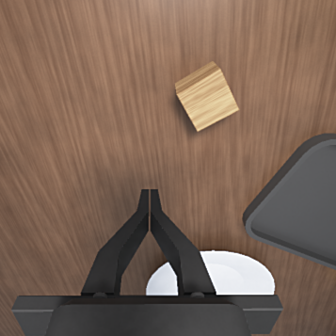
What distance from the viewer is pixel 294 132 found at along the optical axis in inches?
11.64

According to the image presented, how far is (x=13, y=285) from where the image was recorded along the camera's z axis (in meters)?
0.445

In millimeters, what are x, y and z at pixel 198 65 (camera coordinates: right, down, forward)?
(30, -104, 254)

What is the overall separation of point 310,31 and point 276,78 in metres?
0.047

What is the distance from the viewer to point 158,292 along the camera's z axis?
17.15 inches

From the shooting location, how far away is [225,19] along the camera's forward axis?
0.767ft

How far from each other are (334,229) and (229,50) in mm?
296

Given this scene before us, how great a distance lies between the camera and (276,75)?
26.2cm

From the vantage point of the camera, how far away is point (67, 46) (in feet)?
0.794

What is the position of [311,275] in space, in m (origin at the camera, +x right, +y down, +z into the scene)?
(0.235, 0.177, 0.433)

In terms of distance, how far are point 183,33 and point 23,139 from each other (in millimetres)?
218

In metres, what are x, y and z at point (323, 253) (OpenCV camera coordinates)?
(0.236, 0.130, 0.400)

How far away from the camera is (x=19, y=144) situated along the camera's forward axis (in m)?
0.297

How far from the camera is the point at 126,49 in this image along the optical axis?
0.245 metres

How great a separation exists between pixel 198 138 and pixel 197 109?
0.220 ft

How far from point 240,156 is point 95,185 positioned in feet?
0.621

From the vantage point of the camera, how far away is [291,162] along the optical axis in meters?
0.307
